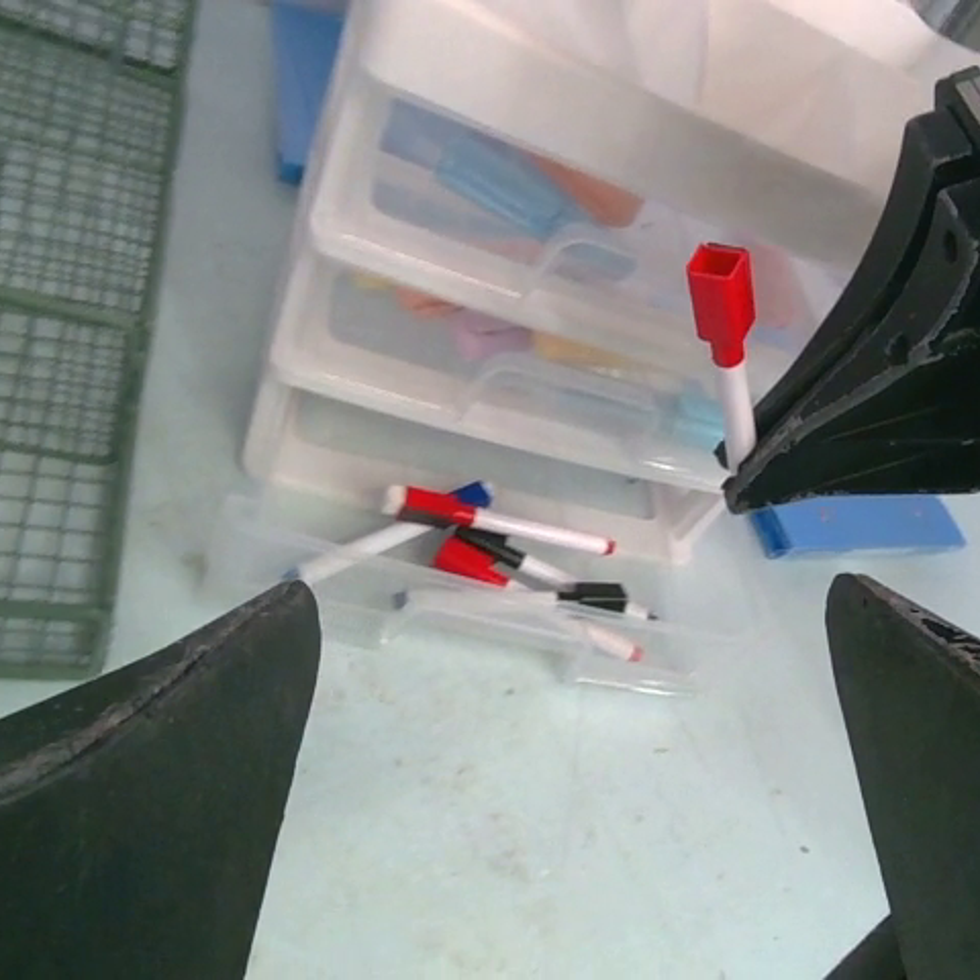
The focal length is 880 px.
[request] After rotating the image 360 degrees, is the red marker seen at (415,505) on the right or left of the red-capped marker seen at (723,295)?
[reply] left
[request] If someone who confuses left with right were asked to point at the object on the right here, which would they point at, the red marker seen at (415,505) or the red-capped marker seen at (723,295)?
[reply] the red marker
